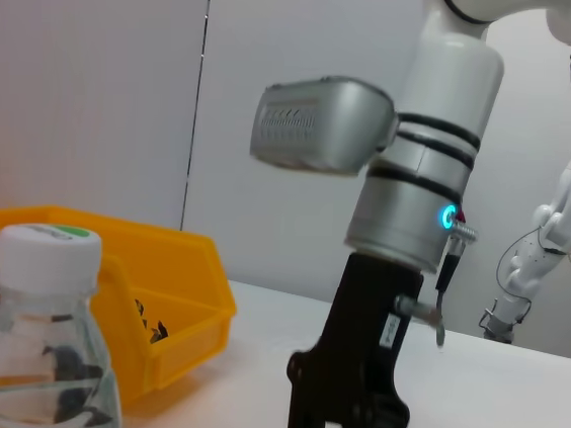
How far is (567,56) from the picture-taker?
84.61 inches

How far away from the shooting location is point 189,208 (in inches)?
37.85

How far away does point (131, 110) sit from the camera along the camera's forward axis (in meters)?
0.78

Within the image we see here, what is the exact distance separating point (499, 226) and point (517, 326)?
367mm

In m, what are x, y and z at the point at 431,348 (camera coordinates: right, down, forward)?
(0.174, 0.161, 0.737)

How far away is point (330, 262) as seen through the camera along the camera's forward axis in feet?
3.02

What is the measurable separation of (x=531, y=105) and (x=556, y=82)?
11.2 centimetres

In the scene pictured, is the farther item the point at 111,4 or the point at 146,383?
the point at 111,4

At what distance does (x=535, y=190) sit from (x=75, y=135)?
1.92 meters

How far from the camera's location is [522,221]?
2.25 m

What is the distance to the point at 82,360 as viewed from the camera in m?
0.21

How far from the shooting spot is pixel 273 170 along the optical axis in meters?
0.92

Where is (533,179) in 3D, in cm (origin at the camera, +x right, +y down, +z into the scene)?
(89.3, -12.5, 223.0)

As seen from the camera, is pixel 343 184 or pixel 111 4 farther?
pixel 343 184

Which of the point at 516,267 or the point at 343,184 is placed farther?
the point at 516,267

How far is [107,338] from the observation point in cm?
44.5

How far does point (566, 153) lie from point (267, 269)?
164.1cm

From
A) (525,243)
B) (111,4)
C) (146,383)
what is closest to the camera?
(146,383)

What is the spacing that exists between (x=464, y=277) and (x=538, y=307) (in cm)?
27.0

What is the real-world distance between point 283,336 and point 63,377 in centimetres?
51.7

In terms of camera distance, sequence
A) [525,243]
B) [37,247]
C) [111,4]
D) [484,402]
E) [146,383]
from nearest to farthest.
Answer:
[37,247] < [146,383] < [484,402] < [111,4] < [525,243]

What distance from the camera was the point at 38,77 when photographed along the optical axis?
2.014 ft

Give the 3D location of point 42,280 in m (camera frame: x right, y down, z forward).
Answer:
(-0.076, 0.021, 0.195)
